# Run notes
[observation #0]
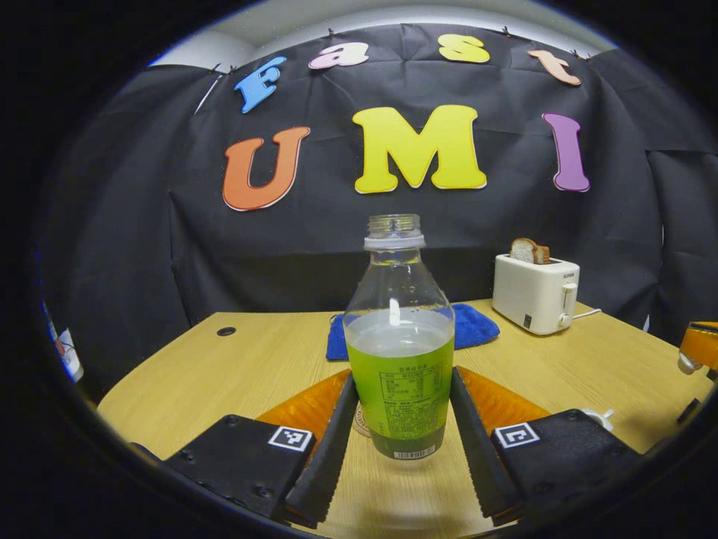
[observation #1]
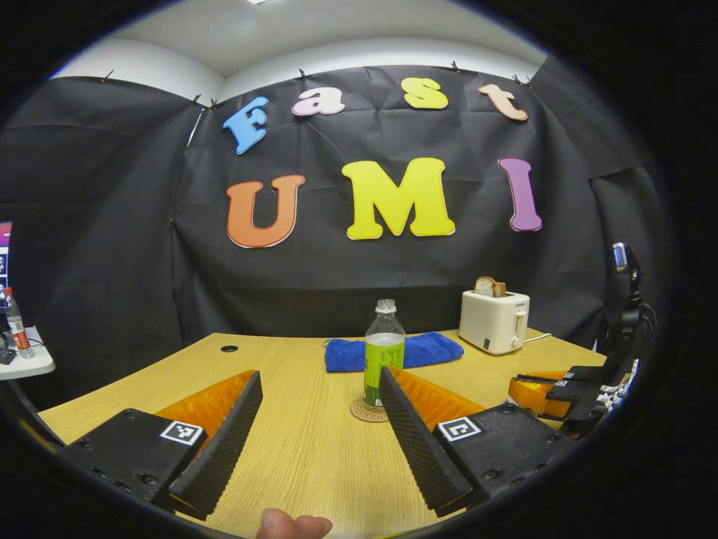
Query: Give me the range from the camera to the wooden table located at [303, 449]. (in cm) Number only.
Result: 21.0
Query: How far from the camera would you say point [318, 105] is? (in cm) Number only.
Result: 76.1
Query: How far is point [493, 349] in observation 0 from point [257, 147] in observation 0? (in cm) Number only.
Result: 83.6
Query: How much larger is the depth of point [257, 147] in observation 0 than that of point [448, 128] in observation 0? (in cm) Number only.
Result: 10.8
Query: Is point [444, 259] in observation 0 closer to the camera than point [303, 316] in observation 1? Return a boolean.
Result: True
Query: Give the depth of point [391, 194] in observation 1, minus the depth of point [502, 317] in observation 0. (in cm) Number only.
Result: 24.0
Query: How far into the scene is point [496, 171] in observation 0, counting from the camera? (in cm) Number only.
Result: 48.8
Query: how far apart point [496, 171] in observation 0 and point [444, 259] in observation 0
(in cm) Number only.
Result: 30.1
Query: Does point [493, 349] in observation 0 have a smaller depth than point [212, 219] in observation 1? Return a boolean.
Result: True
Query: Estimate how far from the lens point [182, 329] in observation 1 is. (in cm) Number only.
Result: 67.2
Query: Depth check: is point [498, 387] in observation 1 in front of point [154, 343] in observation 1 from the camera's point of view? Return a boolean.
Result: True
